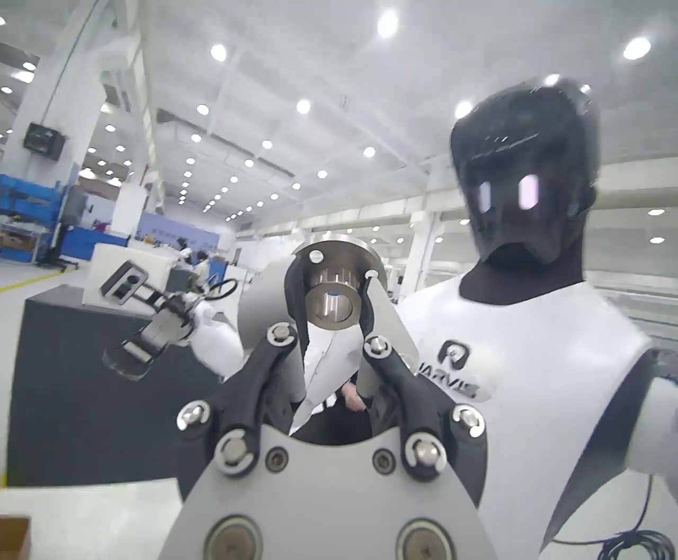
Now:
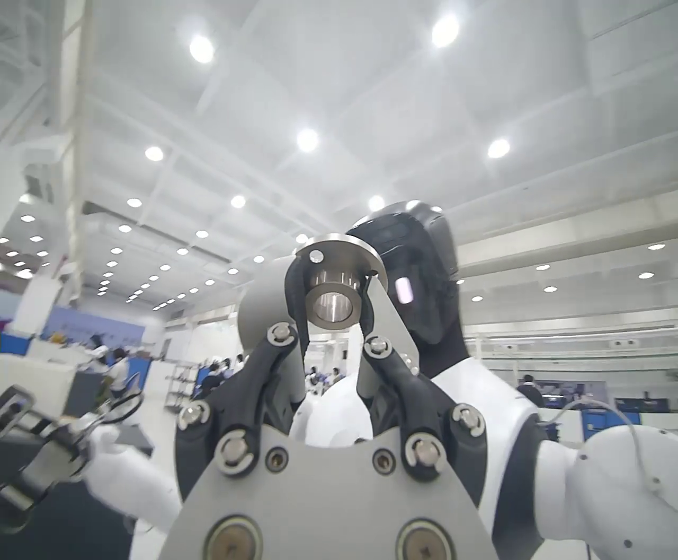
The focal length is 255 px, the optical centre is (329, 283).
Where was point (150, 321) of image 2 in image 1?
[223, 230]
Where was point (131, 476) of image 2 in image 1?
[225, 348]
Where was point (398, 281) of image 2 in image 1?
[523, 180]
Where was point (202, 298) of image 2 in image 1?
[267, 212]
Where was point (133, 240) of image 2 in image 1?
[204, 150]
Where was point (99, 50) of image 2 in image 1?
out of view
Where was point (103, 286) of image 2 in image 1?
[182, 195]
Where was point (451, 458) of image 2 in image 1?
on the gripper
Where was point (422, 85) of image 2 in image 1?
out of view
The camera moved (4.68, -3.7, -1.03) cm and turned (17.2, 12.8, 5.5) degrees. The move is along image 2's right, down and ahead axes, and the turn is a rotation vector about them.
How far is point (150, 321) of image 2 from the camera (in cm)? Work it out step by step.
In image 1: (223, 230)
Lens distortion: small
Corrected for the turn = (223, 230) rotated by (-17.2, -12.8, -5.5) degrees = (148, 320)
Parallax in x = 148 − 150 = -2 px, too small to triangulate
Depth ≈ 659.6 cm
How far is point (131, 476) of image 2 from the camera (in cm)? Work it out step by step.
In image 1: (225, 348)
Lens distortion: too large to triangulate
Depth ≈ 42.3 cm
